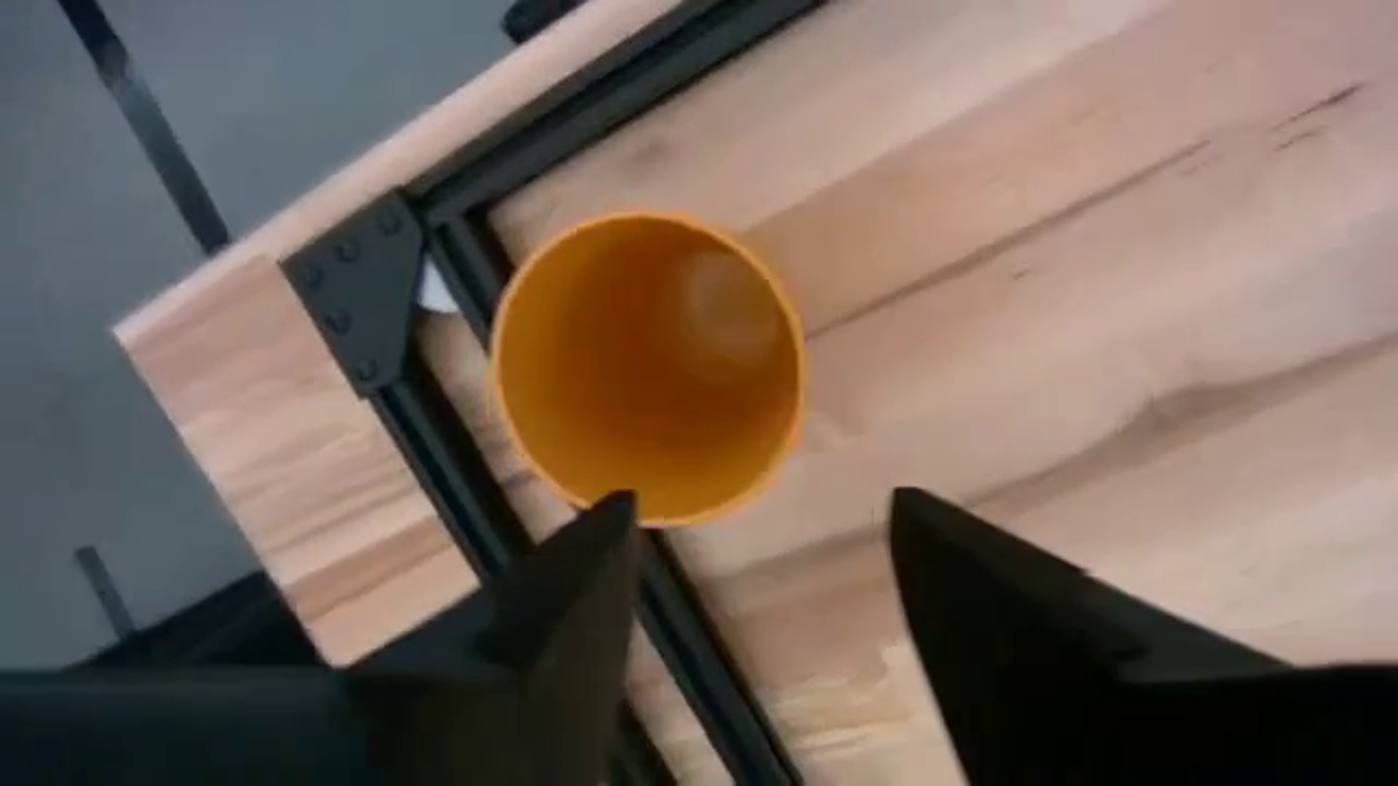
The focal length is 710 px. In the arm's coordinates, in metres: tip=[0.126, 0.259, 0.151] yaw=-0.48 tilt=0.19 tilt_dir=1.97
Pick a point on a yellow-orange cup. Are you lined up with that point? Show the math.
Yellow-orange cup: at (645, 359)
Spot straight below the gripper: (787, 423)
Error right in the picture ≈ -0.055 m
Error up in the picture ≈ 0.001 m
Picture right, in the arm's axes = (cos(yaw), sin(yaw)) = (cos(-0.48), sin(-0.48)) = (0.887, -0.462)
Picture up, in the arm's axes = (-sin(yaw), cos(yaw)) = (0.462, 0.887)
Move = error right * picture right + error up * picture up = -0.055 * (0.887, -0.462) + 0.001 * (0.462, 0.887) = (-0.048, 0.026) m
Goal = tip + move = (0.126, 0.259) + (-0.048, 0.026) = (0.078, 0.285) m
Length of the move = sqrt((-0.048)^2 + 0.026^2) = 0.055 m
Lined up (within 0.02 m)? 0.055 >= 0.02, so no
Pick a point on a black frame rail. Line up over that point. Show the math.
Black frame rail: at (547, 132)
Spot straight below the gripper: (787, 423)
Error right in the picture ≈ -0.090 m
Error up in the picture ≈ 0.080 m
Picture right, in the arm's axes = (cos(yaw), sin(yaw)) = (cos(-0.48), sin(-0.48)) = (0.887, -0.462)
Picture up, in the arm's axes = (-sin(yaw), cos(yaw)) = (0.462, 0.887)
Move = error right * picture right + error up * picture up = -0.090 * (0.887, -0.462) + 0.080 * (0.462, 0.887) = (-0.043, 0.113) m
Goal = tip + move = (0.126, 0.259) + (-0.043, 0.113) = (0.083, 0.372) m
Length of the move = sqrt((-0.043)^2 + 0.113^2) = 0.121 m
Lined up to begin with (within 0.02 m)? 0.121 >= 0.02, so no
